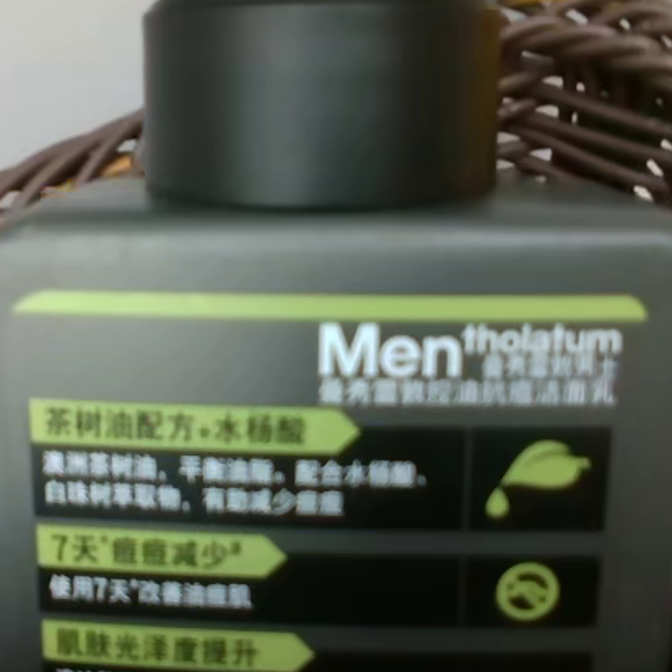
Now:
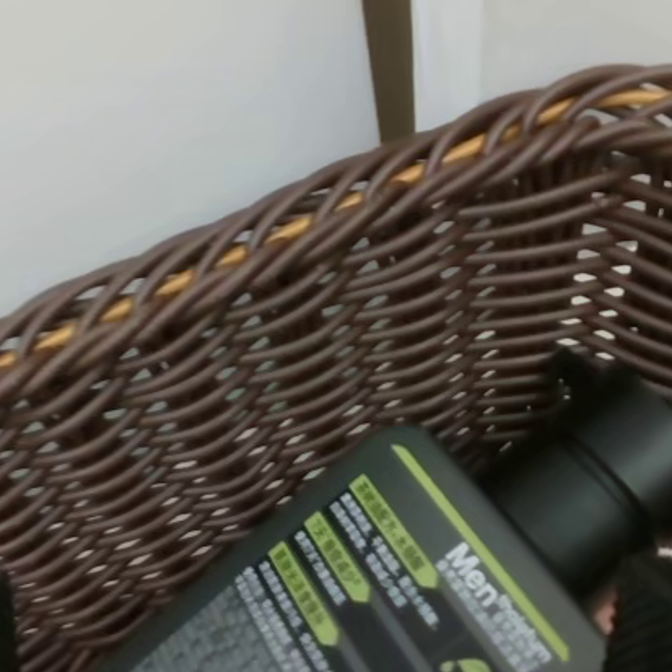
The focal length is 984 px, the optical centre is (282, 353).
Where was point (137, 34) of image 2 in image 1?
out of view
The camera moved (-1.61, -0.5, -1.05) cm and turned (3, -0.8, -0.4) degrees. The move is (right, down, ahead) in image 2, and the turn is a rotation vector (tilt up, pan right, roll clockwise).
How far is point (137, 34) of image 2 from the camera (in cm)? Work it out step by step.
Match in image 1: out of view, so can't triangulate
Depth ≈ 27.5 cm
